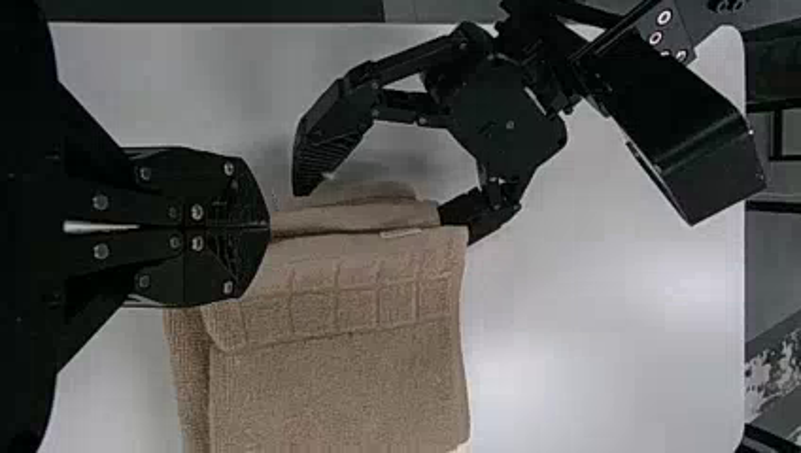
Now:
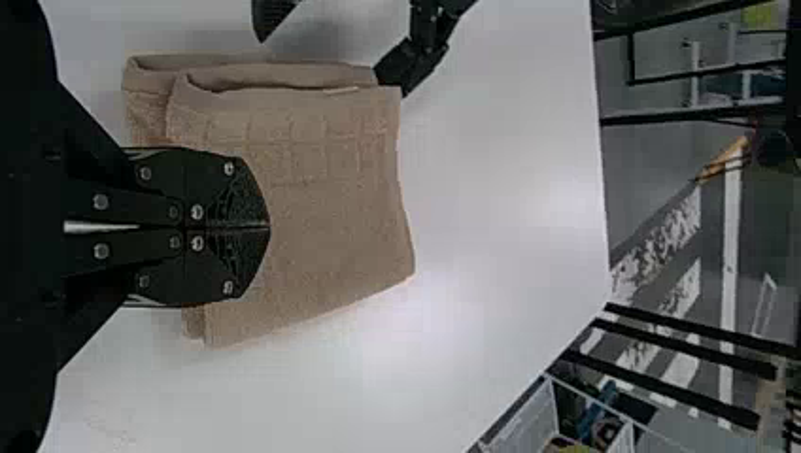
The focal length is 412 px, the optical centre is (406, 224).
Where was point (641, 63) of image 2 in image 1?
[791, 140]
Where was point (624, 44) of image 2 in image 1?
[770, 119]
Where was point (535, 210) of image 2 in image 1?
[655, 328]
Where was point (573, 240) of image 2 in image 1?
[699, 367]
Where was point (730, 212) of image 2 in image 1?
out of view
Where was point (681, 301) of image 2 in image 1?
out of view
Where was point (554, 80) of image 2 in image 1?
hidden
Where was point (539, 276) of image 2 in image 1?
[651, 407]
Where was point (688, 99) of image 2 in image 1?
out of view
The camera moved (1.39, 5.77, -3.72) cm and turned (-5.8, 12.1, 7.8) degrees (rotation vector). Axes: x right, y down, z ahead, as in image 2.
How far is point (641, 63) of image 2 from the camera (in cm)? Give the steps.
In image 1: (791, 140)
Lens distortion: small
With the camera's turn undone = (791, 140) rotated by (5.8, -12.1, -7.8) degrees = (647, 71)
Disparity in y = 71 - 63 = 8 px, too small to triangulate
Depth by eye ≈ 263.1 cm
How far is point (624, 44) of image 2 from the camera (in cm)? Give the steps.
In image 1: (770, 119)
Lens distortion: small
With the camera's turn undone = (770, 119) rotated by (5.8, -12.1, -7.8) degrees = (630, 53)
Disparity in y = 53 - 44 = 9 px, too small to triangulate
Depth by eye ≈ 249.0 cm
